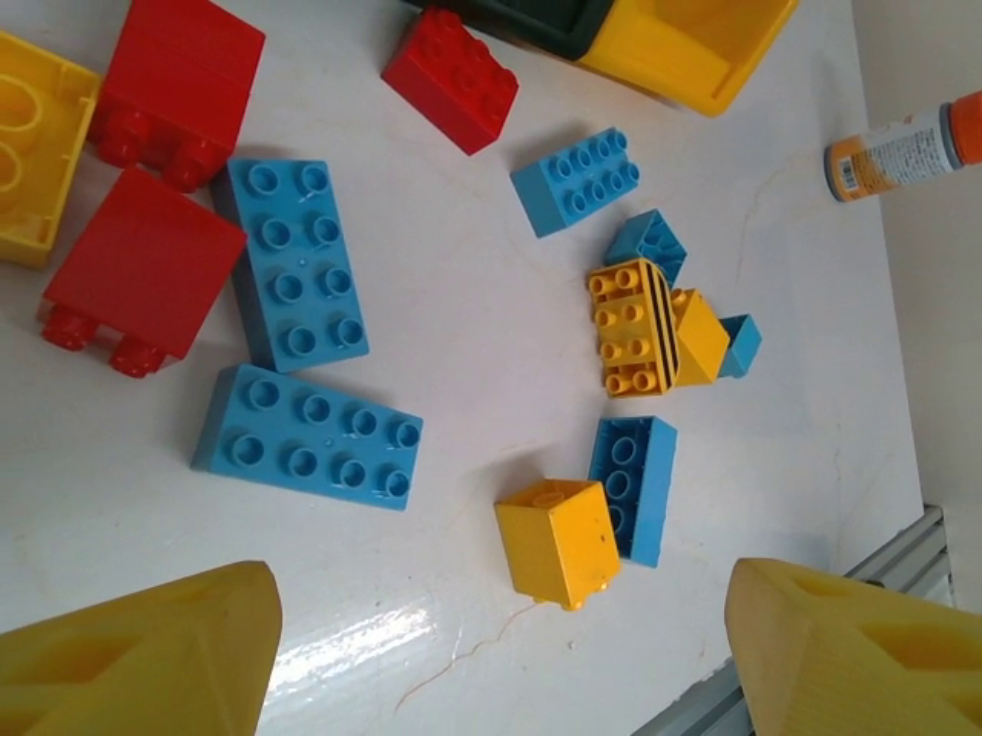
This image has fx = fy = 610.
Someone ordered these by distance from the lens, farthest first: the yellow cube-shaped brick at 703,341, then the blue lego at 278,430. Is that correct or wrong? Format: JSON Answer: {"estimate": "correct"}
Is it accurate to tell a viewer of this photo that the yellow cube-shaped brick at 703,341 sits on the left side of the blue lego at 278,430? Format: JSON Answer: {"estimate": "no"}
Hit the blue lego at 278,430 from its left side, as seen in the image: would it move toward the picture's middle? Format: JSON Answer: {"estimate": "yes"}
